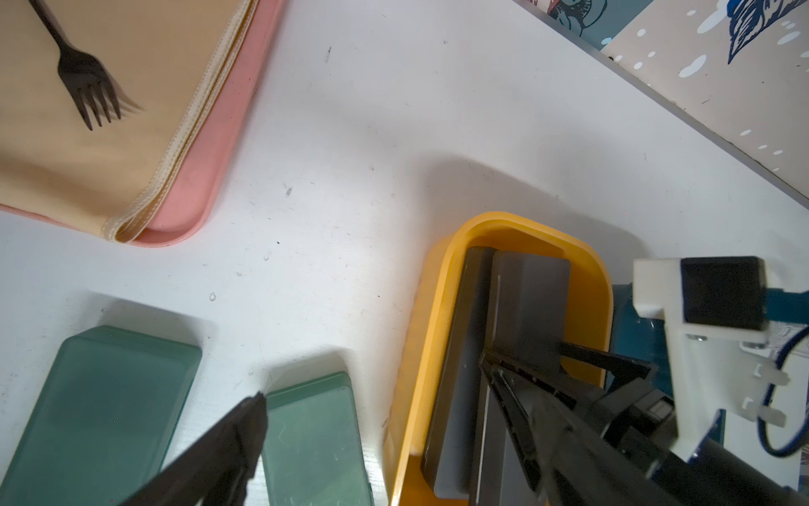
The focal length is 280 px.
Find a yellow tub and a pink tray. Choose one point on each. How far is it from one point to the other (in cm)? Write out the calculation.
Yellow tub: pixel (501, 230), depth ≈ 21.6 cm
Pink tray: pixel (183, 211), depth ≈ 20.4 cm
Difference across the image ≈ 23.3 cm
Depth difference = 21.6 - 20.4 = 1.2 cm
Total distance = sqrt(difference across the image^2 + depth difference^2) = sqrt(23.3^2 + 1.2^2) = 23.3 cm
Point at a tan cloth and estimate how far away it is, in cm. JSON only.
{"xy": [94, 180], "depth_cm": 18.5}
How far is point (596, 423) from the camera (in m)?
0.140
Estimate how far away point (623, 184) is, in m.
0.342
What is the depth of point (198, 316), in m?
0.207
